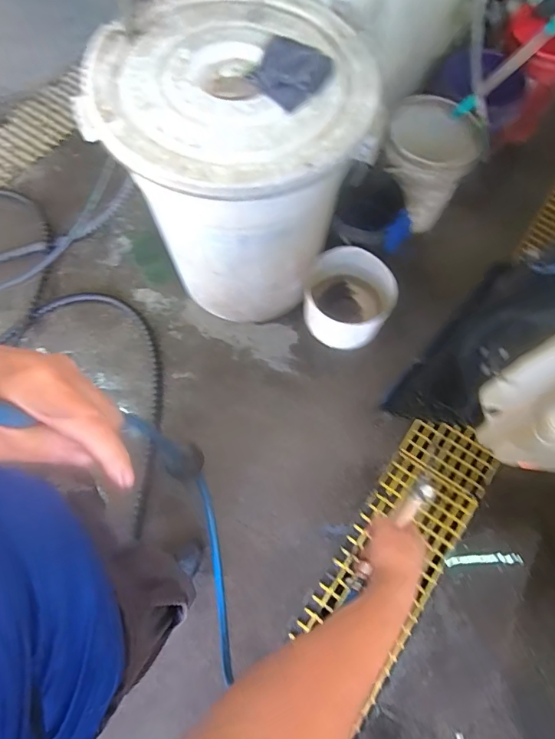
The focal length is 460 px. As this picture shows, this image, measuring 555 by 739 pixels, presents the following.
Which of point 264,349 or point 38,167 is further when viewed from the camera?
point 38,167

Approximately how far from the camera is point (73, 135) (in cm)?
207.6

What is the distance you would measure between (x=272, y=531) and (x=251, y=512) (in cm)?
9.1

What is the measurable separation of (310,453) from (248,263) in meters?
0.649

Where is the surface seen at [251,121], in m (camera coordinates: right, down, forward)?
(-0.053, -0.522, 0.982)

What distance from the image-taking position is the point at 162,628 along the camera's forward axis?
587 mm

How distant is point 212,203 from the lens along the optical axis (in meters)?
0.962

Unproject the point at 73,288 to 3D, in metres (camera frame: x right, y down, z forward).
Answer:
(-0.739, -0.294, 1.705)

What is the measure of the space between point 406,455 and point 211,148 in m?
1.029

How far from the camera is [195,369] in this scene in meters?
1.568

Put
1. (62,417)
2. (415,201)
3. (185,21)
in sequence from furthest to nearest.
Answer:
(415,201) → (185,21) → (62,417)

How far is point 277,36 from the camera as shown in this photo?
105.1 cm

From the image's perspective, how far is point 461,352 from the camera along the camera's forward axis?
766mm

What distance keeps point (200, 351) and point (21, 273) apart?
0.721 meters

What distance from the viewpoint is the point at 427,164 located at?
4.934ft

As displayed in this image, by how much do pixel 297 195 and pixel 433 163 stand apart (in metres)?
0.762

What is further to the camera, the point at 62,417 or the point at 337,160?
the point at 337,160

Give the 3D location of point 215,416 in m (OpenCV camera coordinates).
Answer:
(-0.207, 0.161, 1.563)

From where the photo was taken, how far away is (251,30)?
1.096 metres

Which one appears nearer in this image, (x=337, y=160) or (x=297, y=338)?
(x=337, y=160)

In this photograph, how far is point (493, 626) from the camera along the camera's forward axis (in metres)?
1.254

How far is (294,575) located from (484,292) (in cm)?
102.9

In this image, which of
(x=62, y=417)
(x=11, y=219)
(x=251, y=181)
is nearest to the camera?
(x=62, y=417)
